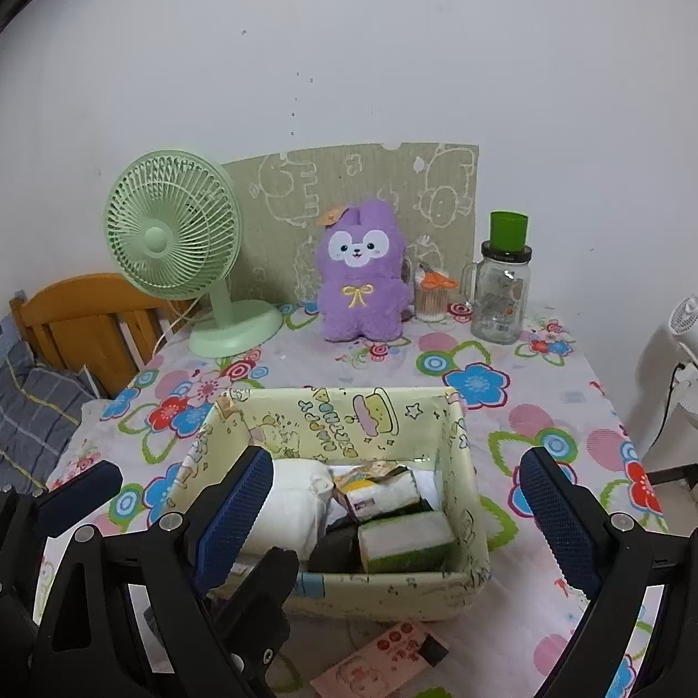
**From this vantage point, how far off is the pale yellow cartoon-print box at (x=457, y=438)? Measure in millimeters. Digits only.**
219

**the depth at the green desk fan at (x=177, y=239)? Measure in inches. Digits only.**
13.3

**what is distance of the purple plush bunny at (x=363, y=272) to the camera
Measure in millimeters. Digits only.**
469

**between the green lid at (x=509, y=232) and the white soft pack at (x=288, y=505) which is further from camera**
green lid

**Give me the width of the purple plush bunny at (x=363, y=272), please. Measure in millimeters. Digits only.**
122

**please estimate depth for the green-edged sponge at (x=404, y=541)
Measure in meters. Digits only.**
0.173

